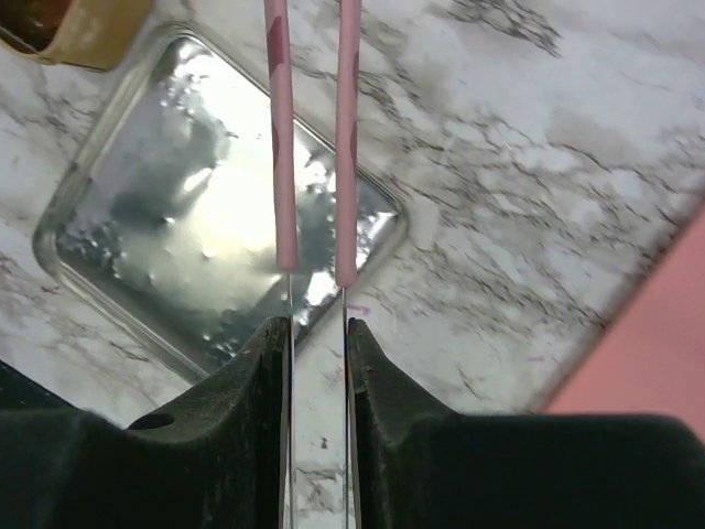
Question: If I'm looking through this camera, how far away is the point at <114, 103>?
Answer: Around 28.3 cm.

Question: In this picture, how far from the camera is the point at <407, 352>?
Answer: Around 31.5 cm.

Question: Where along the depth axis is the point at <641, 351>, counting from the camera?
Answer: Around 29.8 cm.

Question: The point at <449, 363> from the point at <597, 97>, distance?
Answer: Around 17.8 cm.

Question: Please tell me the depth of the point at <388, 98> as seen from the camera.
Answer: Around 27.3 cm.

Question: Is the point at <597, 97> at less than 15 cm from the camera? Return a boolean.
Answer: False

